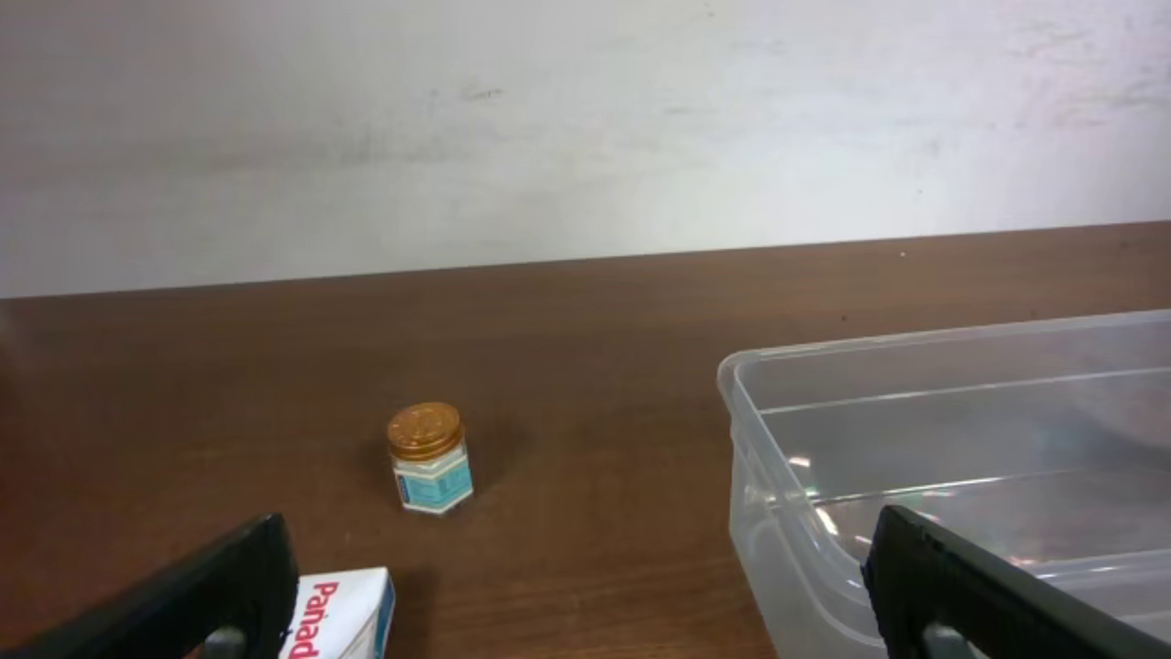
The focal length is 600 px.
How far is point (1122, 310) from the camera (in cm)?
49.7
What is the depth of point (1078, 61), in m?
0.58
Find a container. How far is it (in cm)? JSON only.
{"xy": [425, 431], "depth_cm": 30.8}
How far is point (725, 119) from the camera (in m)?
0.58
